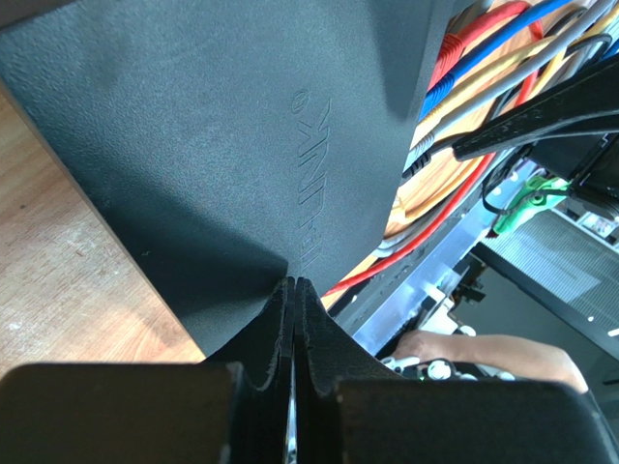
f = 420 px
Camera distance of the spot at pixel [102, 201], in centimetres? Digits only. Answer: 6.8
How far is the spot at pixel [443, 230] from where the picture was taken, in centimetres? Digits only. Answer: 48.1
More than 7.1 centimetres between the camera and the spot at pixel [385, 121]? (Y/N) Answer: Y
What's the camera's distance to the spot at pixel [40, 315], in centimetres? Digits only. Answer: 10.6
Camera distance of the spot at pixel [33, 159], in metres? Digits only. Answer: 0.079
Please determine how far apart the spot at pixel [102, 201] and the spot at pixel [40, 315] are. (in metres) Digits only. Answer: 0.059
